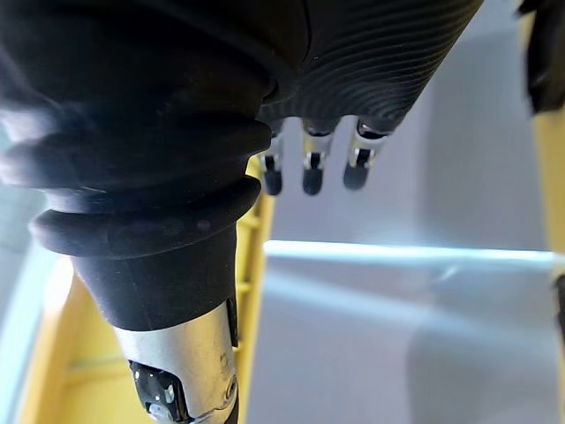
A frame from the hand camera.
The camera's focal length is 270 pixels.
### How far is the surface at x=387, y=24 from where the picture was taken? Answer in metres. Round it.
Estimated at 0.06 metres.

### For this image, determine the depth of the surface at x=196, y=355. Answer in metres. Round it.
It's roughly 0.09 metres from the lens.

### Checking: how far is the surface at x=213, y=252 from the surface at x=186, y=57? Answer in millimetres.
I get 47 millimetres.

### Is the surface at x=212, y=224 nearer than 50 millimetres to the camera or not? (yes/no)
no

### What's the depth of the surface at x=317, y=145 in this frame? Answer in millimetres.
Estimated at 158 millimetres.

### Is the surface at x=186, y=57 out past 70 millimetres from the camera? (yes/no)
no

